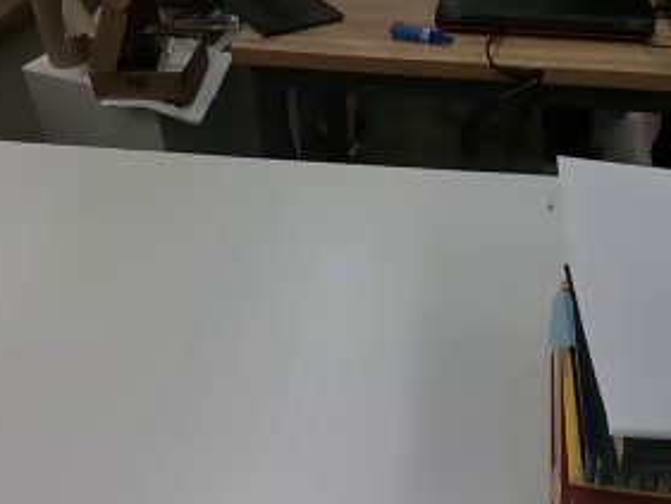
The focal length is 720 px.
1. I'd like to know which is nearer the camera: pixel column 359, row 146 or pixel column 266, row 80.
The closer one is pixel column 266, row 80.
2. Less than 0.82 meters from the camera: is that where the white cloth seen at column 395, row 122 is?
I can't answer that: there isn't a white cloth in the photo.
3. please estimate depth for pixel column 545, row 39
1.24 meters or so.
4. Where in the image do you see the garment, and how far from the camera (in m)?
I'd need a view that shows the garment, and this one doesn't.
